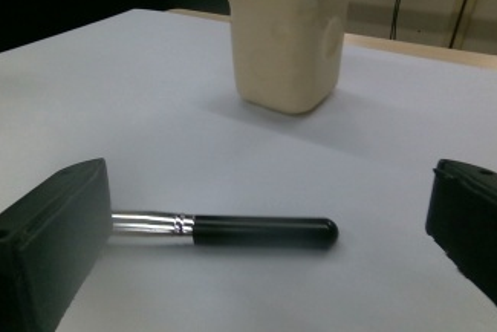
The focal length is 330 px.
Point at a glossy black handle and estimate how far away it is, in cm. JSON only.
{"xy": [219, 230], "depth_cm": 18.3}
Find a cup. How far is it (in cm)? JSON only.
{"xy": [289, 14], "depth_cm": 24.0}
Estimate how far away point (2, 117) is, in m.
0.338
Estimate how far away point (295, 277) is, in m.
0.172
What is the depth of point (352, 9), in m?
1.423
